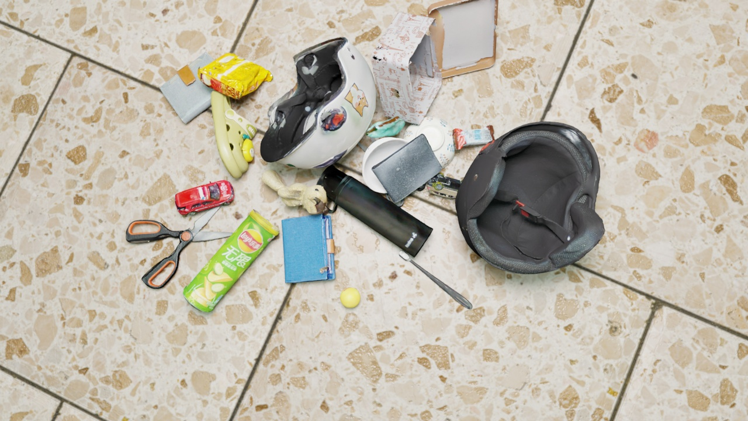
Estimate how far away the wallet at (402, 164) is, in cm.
103.7
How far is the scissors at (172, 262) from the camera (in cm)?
110.9
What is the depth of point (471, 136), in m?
1.06
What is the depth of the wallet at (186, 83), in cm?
114.2
